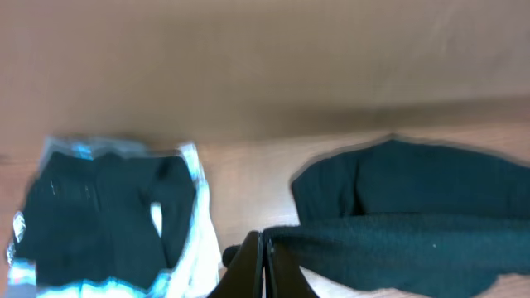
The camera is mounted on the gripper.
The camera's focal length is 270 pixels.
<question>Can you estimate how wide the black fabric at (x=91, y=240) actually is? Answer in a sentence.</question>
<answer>Side to side, the width of the black fabric at (x=91, y=240) is about 200 mm.</answer>
